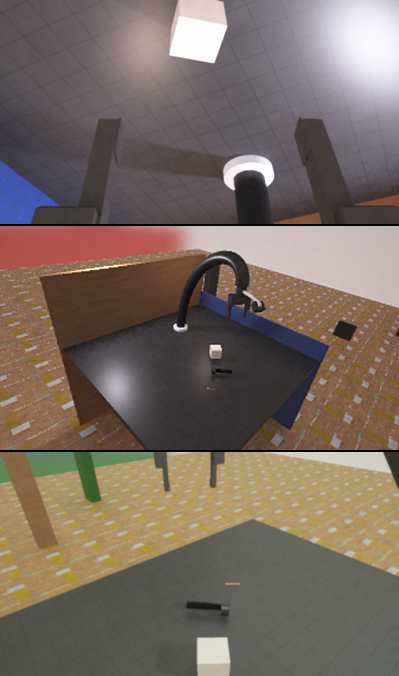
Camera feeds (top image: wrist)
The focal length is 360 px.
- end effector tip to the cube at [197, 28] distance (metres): 0.273
